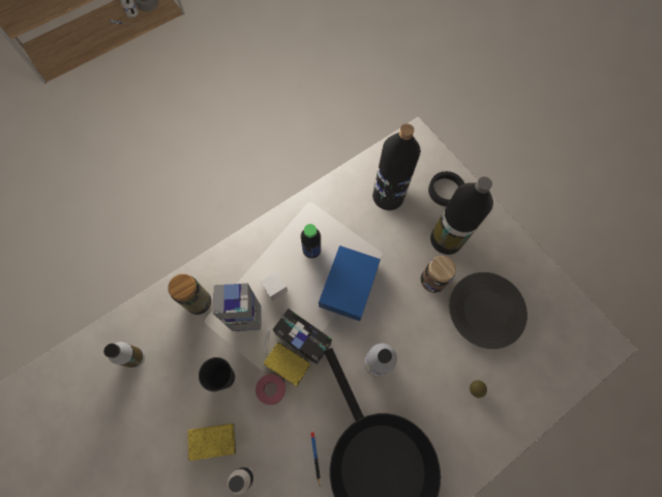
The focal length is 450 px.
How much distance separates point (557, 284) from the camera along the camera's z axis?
3.846ft

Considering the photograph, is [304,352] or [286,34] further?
[286,34]

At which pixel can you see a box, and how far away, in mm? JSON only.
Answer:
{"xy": [302, 335], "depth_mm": 1043}

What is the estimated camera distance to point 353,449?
1027 mm

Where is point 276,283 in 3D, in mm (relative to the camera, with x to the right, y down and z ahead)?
(-134, 85, 1116)

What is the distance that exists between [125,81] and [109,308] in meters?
1.123

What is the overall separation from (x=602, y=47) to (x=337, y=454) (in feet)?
7.870

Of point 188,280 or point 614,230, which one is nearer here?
point 188,280

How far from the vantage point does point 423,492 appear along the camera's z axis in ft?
3.255

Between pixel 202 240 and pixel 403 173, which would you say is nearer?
pixel 403 173

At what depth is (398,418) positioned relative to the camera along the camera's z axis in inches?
40.04

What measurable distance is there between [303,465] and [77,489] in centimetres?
49.9

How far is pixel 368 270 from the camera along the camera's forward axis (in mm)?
1127

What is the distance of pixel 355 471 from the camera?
1011mm

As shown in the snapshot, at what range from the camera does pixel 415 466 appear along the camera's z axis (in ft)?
3.334

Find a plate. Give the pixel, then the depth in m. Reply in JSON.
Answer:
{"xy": [488, 311], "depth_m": 1.141}

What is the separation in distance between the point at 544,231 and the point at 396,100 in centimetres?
90.4

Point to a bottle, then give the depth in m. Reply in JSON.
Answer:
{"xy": [381, 359], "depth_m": 0.961}

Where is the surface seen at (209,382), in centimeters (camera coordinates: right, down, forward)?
(-27.8, 30.6, 103.5)

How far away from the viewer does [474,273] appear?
3.800 ft
